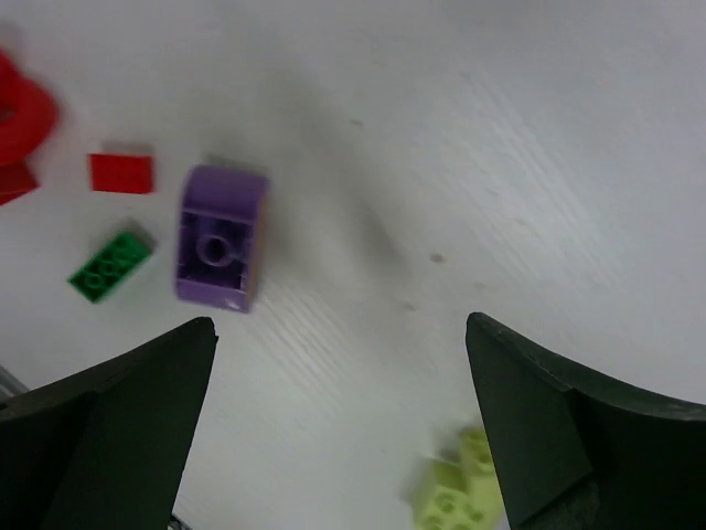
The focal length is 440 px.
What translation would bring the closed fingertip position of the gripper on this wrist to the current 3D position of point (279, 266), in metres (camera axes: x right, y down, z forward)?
(-0.030, -0.020, 0.055)

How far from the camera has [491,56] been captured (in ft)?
0.579

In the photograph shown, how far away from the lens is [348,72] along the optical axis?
0.179 metres

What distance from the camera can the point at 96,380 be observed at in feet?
0.296

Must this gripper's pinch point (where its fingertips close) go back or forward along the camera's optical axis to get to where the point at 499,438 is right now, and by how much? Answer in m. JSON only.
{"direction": "back", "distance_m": 0.032}

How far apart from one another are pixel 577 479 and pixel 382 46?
16.4 cm

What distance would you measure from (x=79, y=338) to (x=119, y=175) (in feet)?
0.292

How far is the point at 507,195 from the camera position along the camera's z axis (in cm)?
19.3

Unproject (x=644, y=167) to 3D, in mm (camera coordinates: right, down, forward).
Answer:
(127, -44, 189)

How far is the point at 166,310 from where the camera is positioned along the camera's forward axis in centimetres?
21.1

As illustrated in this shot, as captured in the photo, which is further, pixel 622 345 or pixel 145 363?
pixel 622 345

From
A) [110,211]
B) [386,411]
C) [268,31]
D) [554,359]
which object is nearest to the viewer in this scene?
[554,359]

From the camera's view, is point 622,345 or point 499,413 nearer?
point 499,413

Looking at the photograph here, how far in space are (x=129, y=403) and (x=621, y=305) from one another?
211 mm

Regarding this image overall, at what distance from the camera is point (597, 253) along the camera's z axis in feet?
0.659

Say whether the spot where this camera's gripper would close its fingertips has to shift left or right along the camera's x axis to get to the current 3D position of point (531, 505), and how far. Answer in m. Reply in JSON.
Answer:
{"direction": "right", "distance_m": 0.044}

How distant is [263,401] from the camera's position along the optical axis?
22.6 cm

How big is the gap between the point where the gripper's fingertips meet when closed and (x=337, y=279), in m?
0.058

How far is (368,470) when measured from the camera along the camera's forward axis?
0.238m

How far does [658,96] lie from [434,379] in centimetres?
16.0

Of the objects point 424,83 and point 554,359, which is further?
point 424,83

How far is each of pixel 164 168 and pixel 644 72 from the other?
20.7 cm

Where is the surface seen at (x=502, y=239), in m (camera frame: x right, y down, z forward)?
(0.067, -0.013, 0.199)

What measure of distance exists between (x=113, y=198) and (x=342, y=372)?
13.5 cm

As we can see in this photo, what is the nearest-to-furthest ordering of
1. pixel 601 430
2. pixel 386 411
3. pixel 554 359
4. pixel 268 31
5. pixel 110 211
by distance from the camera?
pixel 601 430, pixel 554 359, pixel 268 31, pixel 110 211, pixel 386 411

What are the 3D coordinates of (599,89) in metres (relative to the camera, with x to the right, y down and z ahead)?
(0.102, -0.074, 0.180)

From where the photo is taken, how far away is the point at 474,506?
0.210 metres
